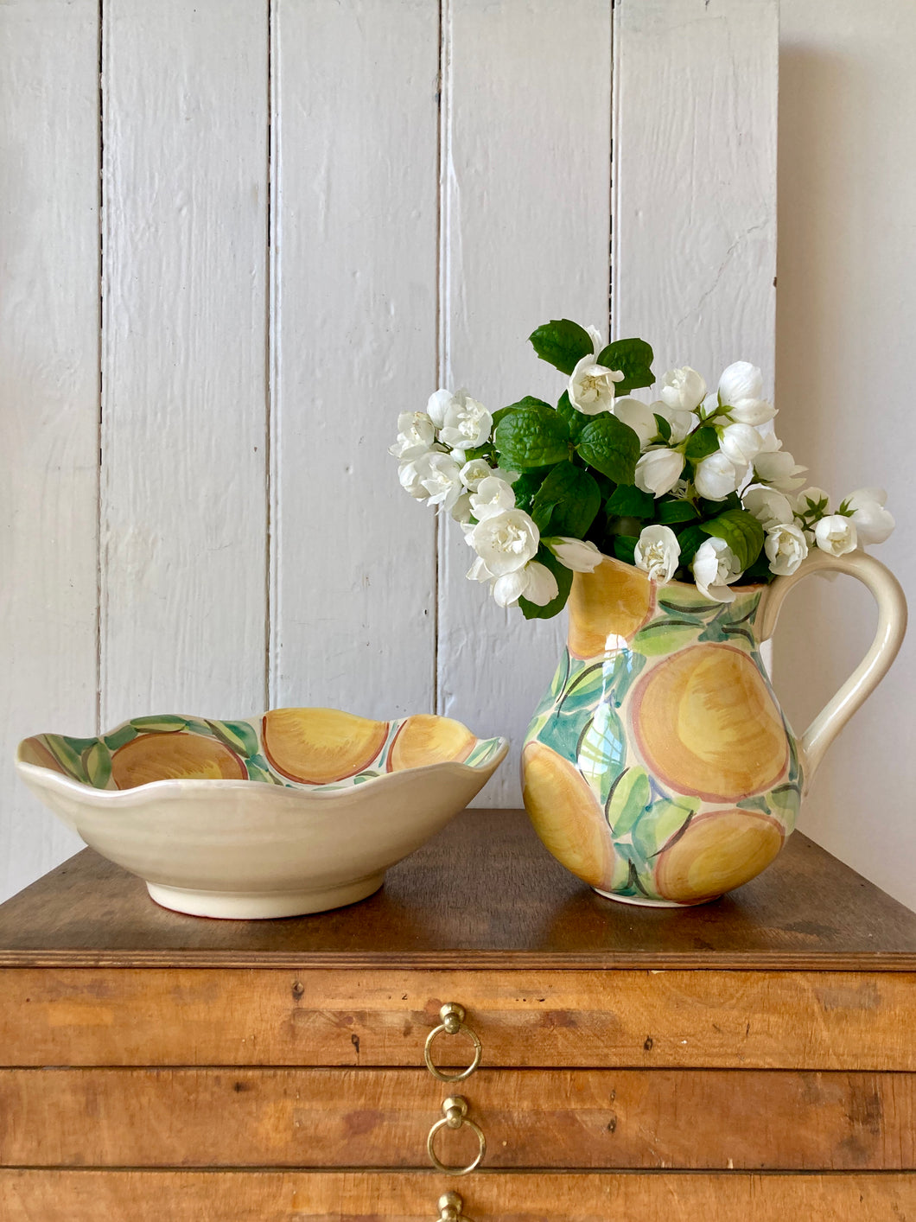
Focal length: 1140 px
- closer one? the scalloped ceramic bowl / the surface at <210, 494>
(A) the scalloped ceramic bowl
(B) the surface at <210, 494>
- (A) the scalloped ceramic bowl
- From the camera, how far is the brass ring drawer pull seen at <452, 1029>?
(A) 37.7 centimeters
(B) 99.5 centimeters
(C) 161.5 centimeters
(D) 61.3 centimeters
- (D) 61.3 centimeters
- Depth of the surface at <152, 80> minus depth of the pitcher handle seen at <868, 664>?
(A) 24.8 centimeters
(B) 13.1 centimeters
- (A) 24.8 centimeters
- Find the depth of the green foliage bouquet.
(A) 32.2 centimeters
(B) 121.0 centimeters
(C) 62.5 centimeters
- (C) 62.5 centimeters
- What distance is the surface at <314, 555> from the camera at?
(A) 162.3 centimeters
(B) 95.9 centimeters
- (B) 95.9 centimeters
- what is distance of the surface at <181, 1046> to the camera
(A) 61.9 centimeters
(B) 33.2 centimeters
- (A) 61.9 centimeters
